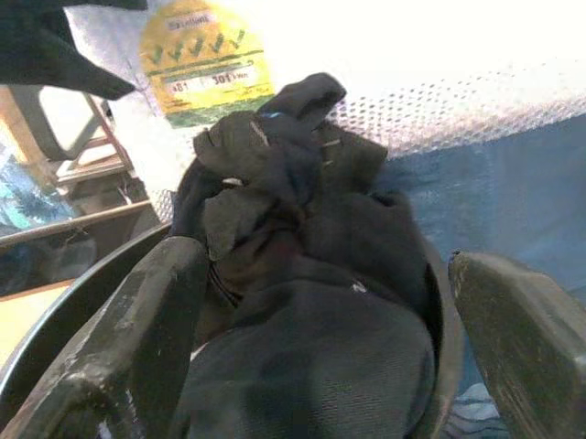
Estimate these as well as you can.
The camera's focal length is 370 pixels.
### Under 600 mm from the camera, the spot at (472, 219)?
yes

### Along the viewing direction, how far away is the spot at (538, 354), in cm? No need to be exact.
approximately 7 cm

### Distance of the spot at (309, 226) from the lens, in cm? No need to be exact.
approximately 22 cm

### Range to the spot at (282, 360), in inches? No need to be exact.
approximately 6 in

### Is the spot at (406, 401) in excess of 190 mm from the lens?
no

